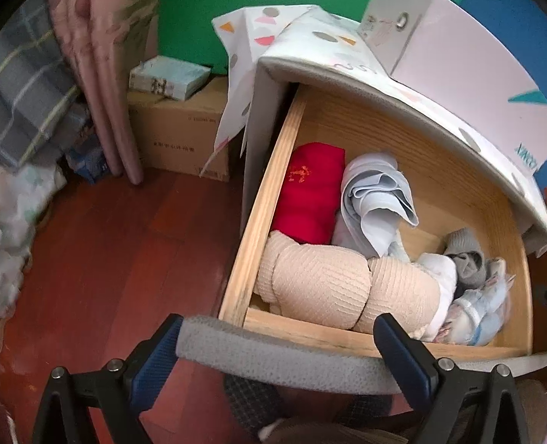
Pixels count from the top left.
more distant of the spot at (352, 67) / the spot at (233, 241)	The spot at (233, 241)
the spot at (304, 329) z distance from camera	5.1 inches
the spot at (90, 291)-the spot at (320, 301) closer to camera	The spot at (320, 301)
